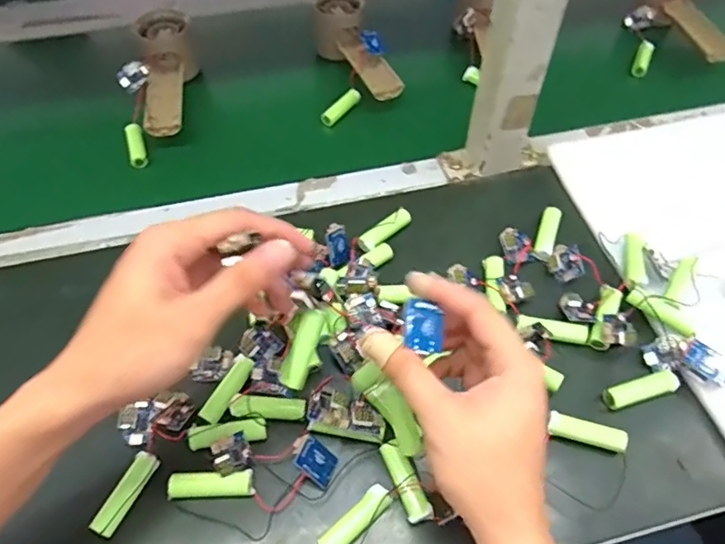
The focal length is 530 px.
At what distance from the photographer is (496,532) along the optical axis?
0.249 metres

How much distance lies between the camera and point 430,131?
75.7 cm

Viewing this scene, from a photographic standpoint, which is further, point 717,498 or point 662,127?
point 662,127

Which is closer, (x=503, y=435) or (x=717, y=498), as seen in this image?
(x=503, y=435)

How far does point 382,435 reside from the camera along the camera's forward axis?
0.344 m

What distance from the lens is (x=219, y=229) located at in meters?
0.262

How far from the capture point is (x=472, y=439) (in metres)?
0.257

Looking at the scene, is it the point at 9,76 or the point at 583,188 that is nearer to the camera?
the point at 583,188

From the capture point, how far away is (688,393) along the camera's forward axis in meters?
0.367

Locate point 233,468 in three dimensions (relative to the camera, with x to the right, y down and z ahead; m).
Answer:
(-0.082, 0.124, 0.334)

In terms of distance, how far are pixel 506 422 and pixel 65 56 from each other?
0.896 meters

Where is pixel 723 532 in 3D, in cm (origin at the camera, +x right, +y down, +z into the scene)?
(40.2, 28.9, 58.7)

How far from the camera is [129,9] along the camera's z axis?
67.8 cm

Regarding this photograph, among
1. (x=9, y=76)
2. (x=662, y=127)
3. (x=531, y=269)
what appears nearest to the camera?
(x=531, y=269)

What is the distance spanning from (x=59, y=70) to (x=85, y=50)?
0.187ft

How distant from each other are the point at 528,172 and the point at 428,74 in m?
0.286

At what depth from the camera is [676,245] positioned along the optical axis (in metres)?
0.430

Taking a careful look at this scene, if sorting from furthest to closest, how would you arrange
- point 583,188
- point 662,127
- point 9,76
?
point 9,76 → point 662,127 → point 583,188

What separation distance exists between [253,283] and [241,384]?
13.4cm

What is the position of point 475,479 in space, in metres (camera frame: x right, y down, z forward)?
(0.054, 0.100, 0.255)

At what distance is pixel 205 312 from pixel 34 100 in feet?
2.738

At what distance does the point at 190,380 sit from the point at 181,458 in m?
0.056

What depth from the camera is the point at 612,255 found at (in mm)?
423
